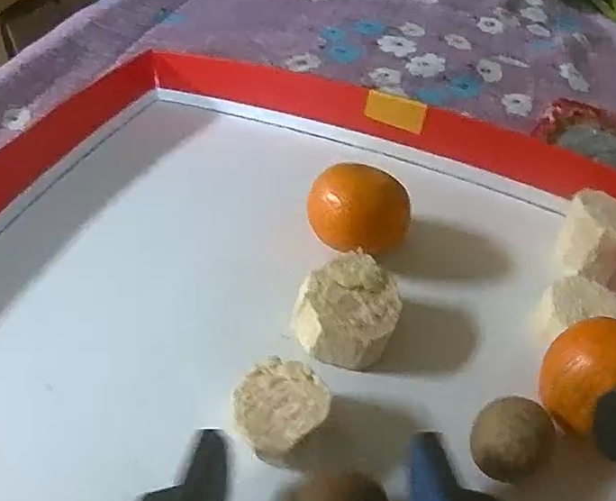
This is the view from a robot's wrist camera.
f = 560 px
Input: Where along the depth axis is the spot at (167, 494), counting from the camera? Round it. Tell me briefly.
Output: Maybe 9 centimeters.
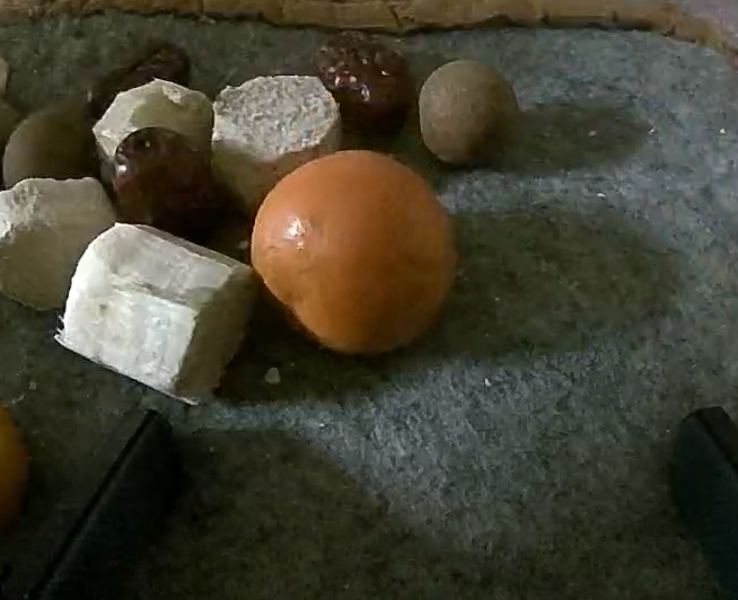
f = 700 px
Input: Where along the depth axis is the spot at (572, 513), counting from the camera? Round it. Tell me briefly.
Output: Maybe 11 centimeters.
